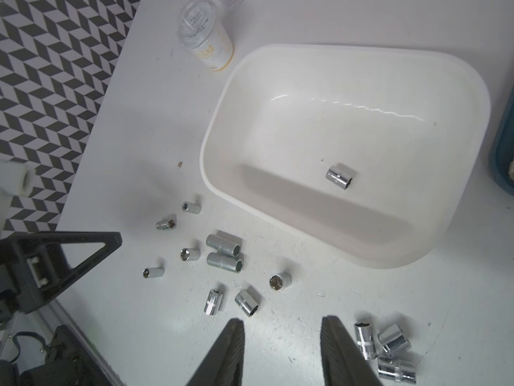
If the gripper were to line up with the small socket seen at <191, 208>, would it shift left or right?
left

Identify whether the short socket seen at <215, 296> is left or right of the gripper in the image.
left

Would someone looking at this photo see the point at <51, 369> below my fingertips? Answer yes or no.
yes

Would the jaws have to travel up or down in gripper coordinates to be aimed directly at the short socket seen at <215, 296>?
down

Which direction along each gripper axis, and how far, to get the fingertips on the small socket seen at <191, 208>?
left 10.5 centimeters, down 5.8 centimeters, forward 20.3 centimeters

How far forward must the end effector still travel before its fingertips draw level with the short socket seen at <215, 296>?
12.5 centimeters

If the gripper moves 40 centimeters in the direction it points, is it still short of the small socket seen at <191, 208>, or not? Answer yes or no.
no

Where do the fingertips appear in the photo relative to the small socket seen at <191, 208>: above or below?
below

